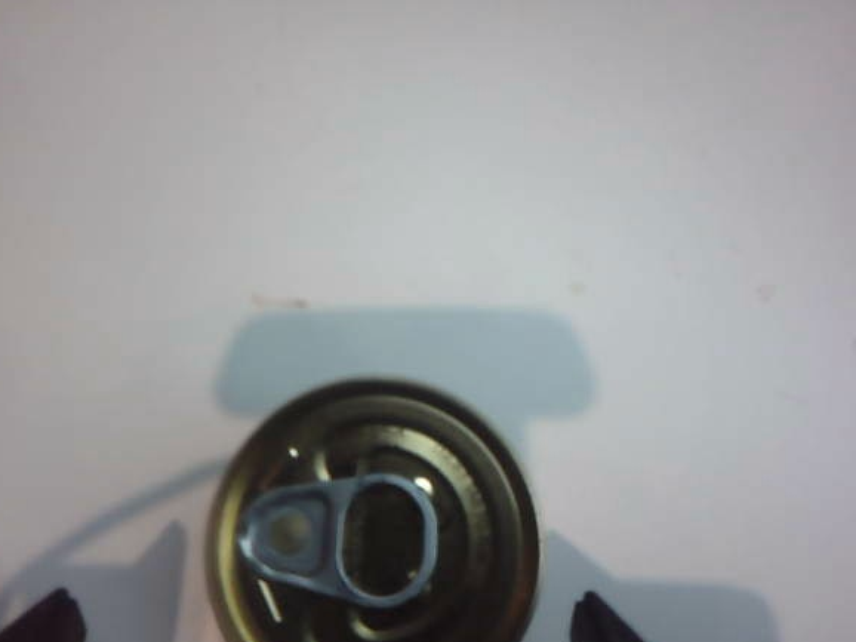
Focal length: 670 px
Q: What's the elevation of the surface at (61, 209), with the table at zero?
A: 0 mm
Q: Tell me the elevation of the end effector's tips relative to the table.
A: 47 mm
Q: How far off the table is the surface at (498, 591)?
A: 36 mm
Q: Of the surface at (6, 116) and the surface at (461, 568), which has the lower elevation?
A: The surface at (6, 116)
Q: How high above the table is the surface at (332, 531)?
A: 36 mm
